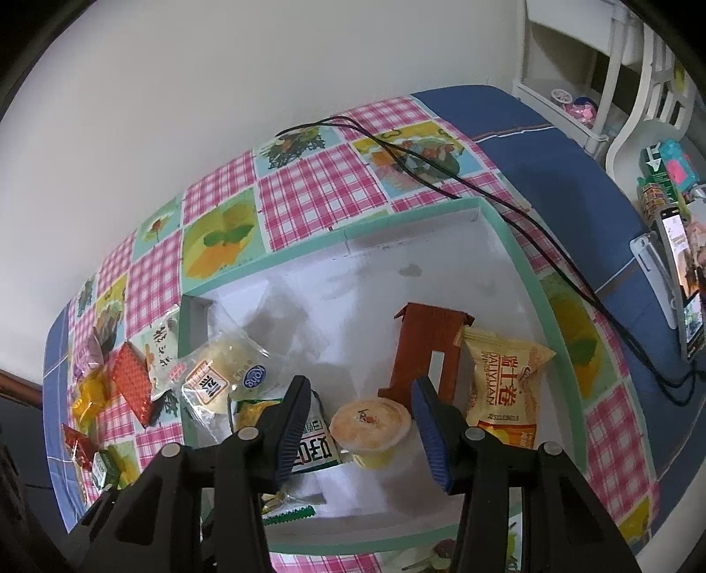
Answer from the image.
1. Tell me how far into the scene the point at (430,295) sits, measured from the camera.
20.3 cm
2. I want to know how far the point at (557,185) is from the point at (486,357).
23.5 cm
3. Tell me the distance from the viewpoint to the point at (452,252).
21.1 cm
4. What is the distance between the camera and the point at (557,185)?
21.9 cm
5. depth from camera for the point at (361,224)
20.9 cm
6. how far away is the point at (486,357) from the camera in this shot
14.8 cm
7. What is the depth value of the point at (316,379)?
19.8 cm
